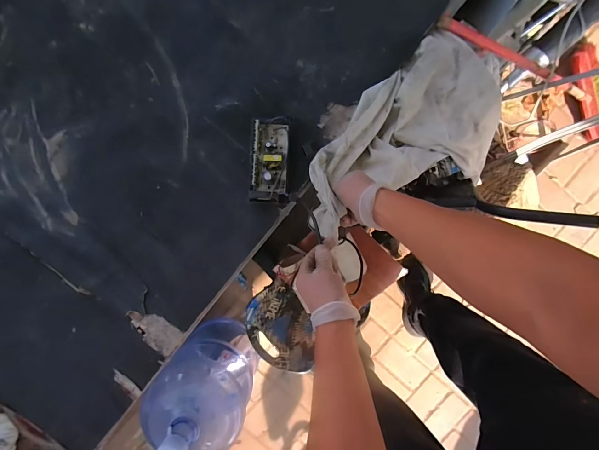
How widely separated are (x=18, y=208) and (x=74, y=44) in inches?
13.12

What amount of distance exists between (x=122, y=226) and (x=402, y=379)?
1.01 metres

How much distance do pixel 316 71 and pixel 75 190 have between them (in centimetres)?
52.8

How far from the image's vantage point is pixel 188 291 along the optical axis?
1.949 ft

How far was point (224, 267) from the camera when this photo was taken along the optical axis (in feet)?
1.98

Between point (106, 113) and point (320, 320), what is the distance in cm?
56.2

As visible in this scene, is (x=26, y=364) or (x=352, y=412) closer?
(x=352, y=412)

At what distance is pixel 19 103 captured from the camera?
1.976ft

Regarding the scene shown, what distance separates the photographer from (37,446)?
1.08m

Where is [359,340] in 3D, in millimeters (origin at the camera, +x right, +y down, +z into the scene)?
(205, 396, 1072)

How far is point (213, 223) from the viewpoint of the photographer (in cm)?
61.3

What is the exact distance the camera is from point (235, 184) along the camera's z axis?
0.62 m

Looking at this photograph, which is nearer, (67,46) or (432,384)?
(67,46)

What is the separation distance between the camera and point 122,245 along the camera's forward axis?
1.988 feet

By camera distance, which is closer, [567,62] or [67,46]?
[67,46]

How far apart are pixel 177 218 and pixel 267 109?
10.89 inches

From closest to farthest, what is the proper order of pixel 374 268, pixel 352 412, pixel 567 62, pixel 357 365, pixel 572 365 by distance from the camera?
pixel 572 365
pixel 352 412
pixel 357 365
pixel 374 268
pixel 567 62

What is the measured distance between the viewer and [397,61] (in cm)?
62.3

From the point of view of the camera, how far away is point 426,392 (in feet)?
3.60

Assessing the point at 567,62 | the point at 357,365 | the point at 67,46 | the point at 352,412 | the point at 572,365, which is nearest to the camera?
the point at 572,365

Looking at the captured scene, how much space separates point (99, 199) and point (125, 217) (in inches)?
2.40

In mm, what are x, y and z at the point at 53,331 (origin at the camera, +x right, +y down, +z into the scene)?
(-492, 214, 625)

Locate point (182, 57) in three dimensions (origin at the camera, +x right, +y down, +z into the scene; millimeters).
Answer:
(-228, -326, 614)
